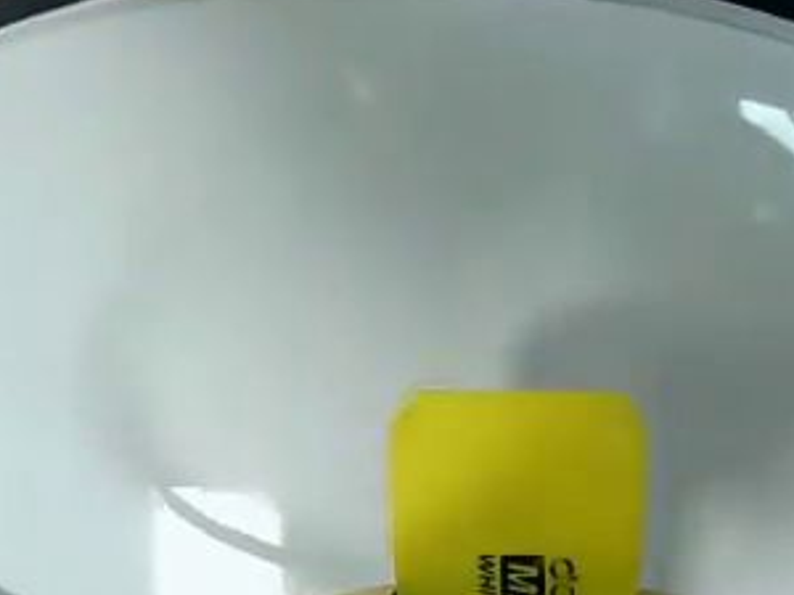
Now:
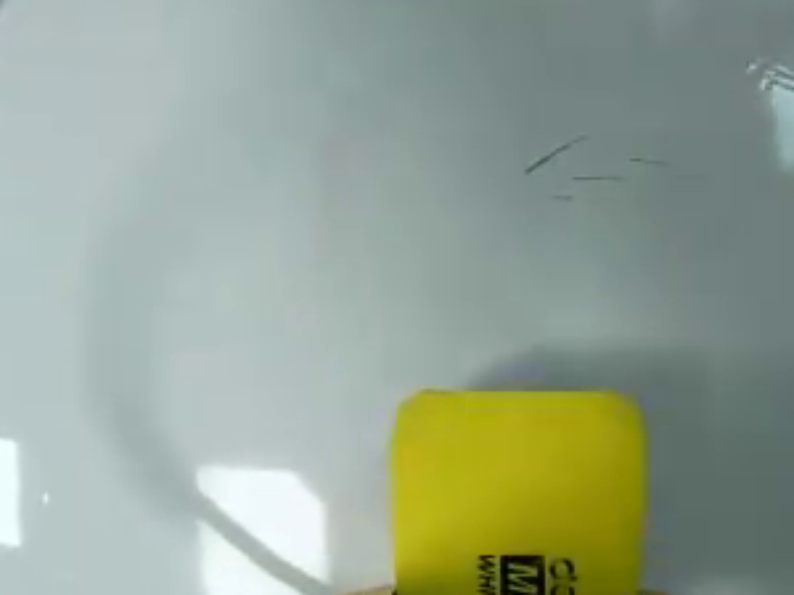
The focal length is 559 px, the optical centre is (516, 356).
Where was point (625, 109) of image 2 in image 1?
out of view
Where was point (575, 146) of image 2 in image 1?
out of view
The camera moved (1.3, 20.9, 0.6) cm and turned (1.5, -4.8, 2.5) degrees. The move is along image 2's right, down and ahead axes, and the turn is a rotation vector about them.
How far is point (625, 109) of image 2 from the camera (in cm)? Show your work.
Match in image 1: out of view, so can't triangulate
Estimated depth ≈ 15.9 cm
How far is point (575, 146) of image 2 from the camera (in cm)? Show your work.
Match in image 1: out of view, so can't triangulate
Estimated depth ≈ 15.7 cm
